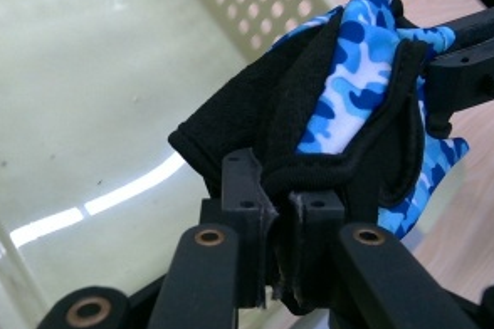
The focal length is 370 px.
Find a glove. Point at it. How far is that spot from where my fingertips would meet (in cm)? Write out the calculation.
Where the fingertips would meet: at (270, 173), depth ≈ 11.2 cm
Glove: at (321, 106), depth ≈ 9.3 cm
Forward = object depth - fingertip depth = 9.3 - 11.2 = -1.9 cm
Right of the fingertips ≈ 1.1 cm
Down from the fingertips ≈ -1.8 cm
Straight-line distance = sqrt(forward^2 + right^2 + down^2) = sqrt((-1.9)^2 + 1.1^2 + (-1.8)^2) = 2.8 cm
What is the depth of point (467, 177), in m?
0.333
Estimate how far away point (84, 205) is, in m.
0.186
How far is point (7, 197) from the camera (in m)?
0.173
